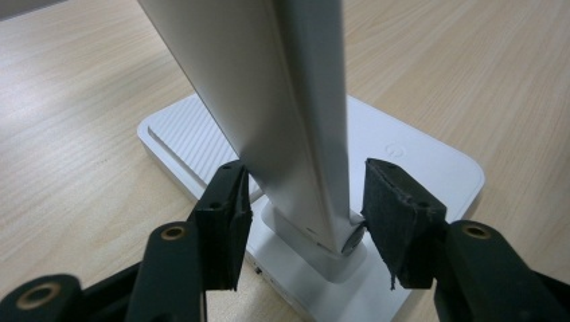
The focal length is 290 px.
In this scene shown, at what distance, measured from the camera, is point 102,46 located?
28.7cm

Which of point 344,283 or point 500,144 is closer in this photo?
point 344,283

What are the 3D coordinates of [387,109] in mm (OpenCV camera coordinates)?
(74, -37, 207)

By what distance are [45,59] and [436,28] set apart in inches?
14.94

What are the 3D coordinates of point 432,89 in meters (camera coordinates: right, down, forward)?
(0.115, -0.055, 0.223)

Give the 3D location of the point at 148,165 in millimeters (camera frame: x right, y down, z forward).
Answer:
(-83, 3, 179)

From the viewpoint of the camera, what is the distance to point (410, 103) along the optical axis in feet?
0.69

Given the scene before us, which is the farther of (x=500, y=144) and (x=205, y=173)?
(x=500, y=144)

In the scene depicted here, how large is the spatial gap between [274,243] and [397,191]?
0.210 feet

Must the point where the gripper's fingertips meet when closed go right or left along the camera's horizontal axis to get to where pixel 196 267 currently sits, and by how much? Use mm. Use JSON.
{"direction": "left", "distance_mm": 27}

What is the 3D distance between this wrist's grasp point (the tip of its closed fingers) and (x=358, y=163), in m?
0.05

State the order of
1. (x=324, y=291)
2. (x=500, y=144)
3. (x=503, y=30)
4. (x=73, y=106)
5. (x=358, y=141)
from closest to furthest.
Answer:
(x=324, y=291) < (x=358, y=141) < (x=500, y=144) < (x=73, y=106) < (x=503, y=30)

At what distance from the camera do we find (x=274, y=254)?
4.80 inches

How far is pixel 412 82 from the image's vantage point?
0.23 m

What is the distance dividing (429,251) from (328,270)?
49 mm

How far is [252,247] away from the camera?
0.12 m

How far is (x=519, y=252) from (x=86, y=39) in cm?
39.3

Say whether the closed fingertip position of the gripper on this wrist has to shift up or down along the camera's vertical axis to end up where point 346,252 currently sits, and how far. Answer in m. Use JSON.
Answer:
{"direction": "down", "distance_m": 0.024}

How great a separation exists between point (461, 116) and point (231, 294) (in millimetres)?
188

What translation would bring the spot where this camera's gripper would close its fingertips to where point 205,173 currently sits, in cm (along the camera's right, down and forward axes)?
(-4.8, 0.0, 2.7)

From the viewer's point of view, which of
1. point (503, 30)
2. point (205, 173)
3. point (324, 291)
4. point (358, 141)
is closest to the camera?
point (324, 291)

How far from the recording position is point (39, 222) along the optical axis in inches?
6.08

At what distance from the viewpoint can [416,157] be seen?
155 millimetres

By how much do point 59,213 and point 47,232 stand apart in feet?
0.04

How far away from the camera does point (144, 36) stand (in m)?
0.30

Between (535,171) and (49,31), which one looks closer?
(535,171)

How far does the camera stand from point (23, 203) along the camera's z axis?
0.536 ft
